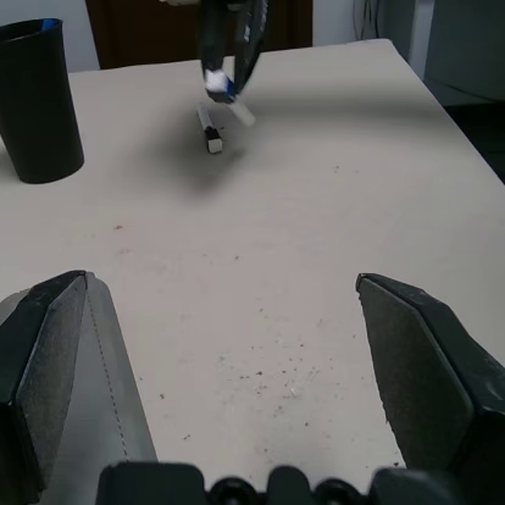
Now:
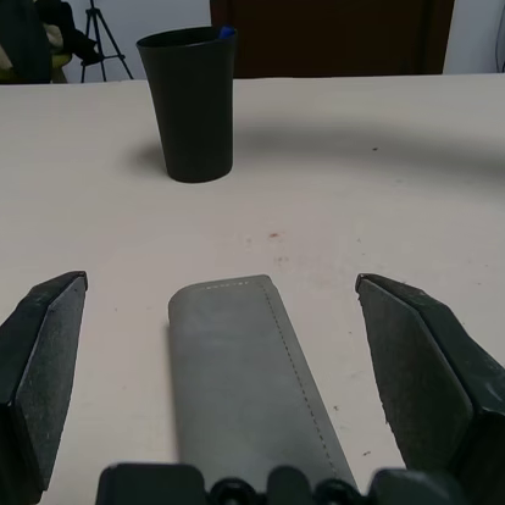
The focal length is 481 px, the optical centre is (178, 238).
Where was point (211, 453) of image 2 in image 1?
hidden
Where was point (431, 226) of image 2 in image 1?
[266, 197]
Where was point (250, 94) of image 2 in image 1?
[110, 84]
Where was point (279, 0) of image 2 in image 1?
out of view
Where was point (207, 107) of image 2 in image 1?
[42, 104]
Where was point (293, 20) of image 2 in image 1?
[167, 5]
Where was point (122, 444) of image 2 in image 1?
out of view
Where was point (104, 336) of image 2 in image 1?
out of view
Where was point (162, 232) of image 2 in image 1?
[7, 239]
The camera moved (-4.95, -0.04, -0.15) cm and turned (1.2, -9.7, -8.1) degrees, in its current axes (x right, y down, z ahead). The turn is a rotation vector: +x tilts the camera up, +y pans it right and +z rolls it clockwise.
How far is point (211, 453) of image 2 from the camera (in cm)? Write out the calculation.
Match in image 1: hidden, so can't triangulate
Depth ≈ 16.9 cm
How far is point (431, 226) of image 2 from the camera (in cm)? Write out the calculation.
Match in image 1: (266, 197)
Lens distortion: small
With the camera's turn undone = (266, 197) rotated by (-1.2, 9.7, 8.1) degrees = (358, 225)
Disparity in x = 358 - 431 = -73 px
Pixels from centre = 358 - 178 = 180 px
Depth = (focal length × move right - pixels from centre × move ahead) / disparity = (481 × (-4.95) - 180 × (-0.15)) / (-73) = (-2380.95 - (-27)) / (-73) = -2353.95 / (-73) = 32.2 cm
